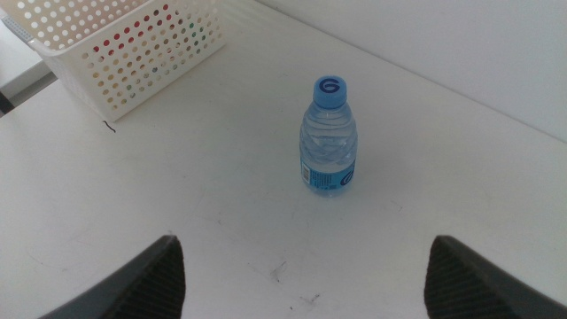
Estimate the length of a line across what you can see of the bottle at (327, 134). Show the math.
True size: about 6.4 cm
Endpoints: (299, 134), (357, 134)
Size in pixels = 357 - 299 = 58 px
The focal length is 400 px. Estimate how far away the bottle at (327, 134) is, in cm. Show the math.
Distance = focal length * true size / size in pixels = 400 * 6.4 / 58 = 44.1 cm
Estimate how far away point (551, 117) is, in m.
0.512
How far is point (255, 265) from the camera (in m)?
0.456
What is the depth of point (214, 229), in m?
0.485
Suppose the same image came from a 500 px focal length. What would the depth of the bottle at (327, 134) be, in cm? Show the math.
Distance = focal length * true size / size in pixels = 500 * 6.4 / 58 = 55.2 cm
